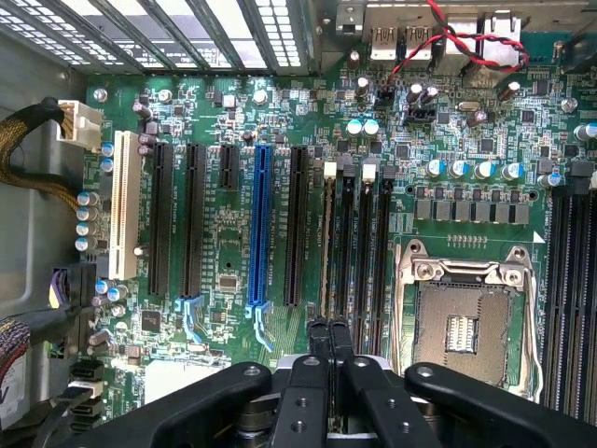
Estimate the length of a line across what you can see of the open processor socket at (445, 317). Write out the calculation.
Physical size ≈ 7.7 cm
Edge pixels: (392, 315), (535, 323)
Size in the image = √((535 - 392)² + (323 - 315)²) = 143 px
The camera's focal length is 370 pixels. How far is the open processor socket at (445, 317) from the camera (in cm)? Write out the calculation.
Distance = focal length × physical size / size in the image = 370 × 7.7 / 143 = 19.9 cm
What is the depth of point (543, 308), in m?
0.200
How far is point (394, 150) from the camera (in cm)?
20.7
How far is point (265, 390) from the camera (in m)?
0.100
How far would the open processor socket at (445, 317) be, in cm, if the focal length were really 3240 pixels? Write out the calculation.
Distance = focal length × physical size / size in the image = 3240 × 7.7 / 143 = 174.5 cm
